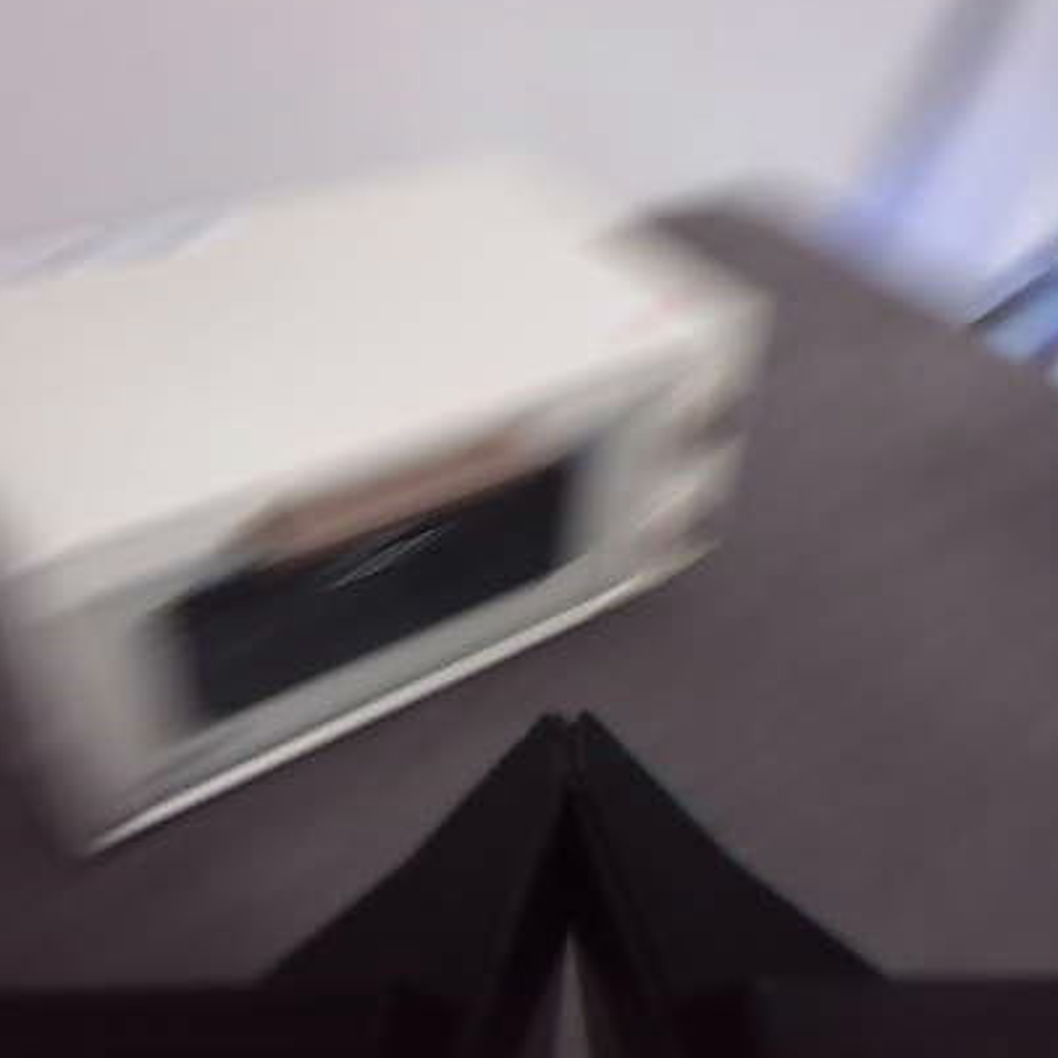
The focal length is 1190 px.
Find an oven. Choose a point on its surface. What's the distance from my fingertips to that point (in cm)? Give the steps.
Where the fingertips would meet: at (575, 799), depth ≈ 12.3 cm
Oven: at (313, 463), depth ≈ 47.5 cm
Ahead = object depth - fingertip depth = 47.5 - 12.3 = 35.2 cm
Right of the fingertips ≈ -10.1 cm
Down from the fingertips ≈ -5.0 cm
Straight-line distance = sqrt(ahead^2 + right^2 + down^2) = sqrt(35.2^2 + (-10.1)^2 + (-5.0)^2) = 37.0 cm
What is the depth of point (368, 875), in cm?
55.6
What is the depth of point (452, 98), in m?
0.90
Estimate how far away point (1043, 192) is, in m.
1.72
